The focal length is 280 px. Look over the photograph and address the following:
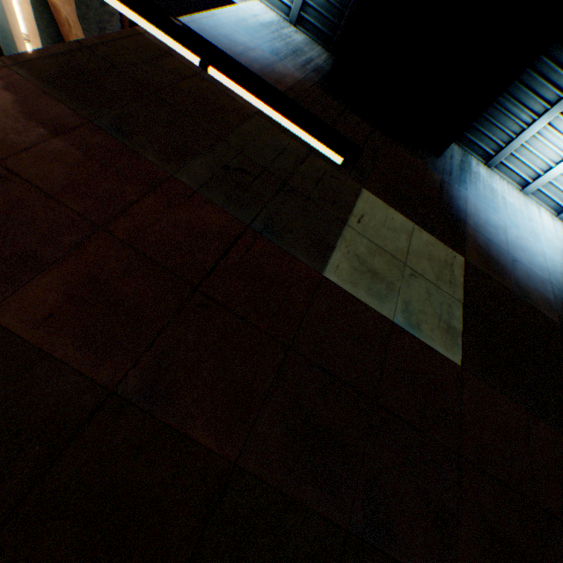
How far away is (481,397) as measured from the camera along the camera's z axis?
16.0ft

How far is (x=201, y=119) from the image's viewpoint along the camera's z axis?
18.4 ft

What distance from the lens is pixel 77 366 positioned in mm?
2949

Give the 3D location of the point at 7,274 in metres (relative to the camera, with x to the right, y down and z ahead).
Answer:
(-3.02, -0.08, 3.11)

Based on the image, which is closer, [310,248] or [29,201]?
[29,201]

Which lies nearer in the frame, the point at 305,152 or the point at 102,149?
the point at 102,149

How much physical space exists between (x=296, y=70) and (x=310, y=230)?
6076mm

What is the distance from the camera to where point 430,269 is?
6.11 metres

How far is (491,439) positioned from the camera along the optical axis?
14.9 ft

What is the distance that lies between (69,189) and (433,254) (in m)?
6.88

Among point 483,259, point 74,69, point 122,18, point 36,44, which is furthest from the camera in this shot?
point 122,18

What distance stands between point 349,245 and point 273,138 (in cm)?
299

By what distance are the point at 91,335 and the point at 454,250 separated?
7455 mm

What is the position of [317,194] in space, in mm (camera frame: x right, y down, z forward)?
(741, -1802, 5855)

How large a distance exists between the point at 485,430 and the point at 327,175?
220 inches

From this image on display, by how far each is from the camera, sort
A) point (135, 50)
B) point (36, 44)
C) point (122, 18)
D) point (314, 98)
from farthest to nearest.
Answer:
point (122, 18)
point (36, 44)
point (314, 98)
point (135, 50)

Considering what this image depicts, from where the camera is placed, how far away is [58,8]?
10867mm

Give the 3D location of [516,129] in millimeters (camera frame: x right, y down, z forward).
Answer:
(8131, -5243, 9727)

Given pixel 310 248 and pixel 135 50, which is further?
pixel 135 50

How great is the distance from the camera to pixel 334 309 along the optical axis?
459 cm

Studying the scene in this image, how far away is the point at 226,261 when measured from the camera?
13.9 ft

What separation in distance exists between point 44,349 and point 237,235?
2.80m

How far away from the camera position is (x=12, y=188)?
357 centimetres
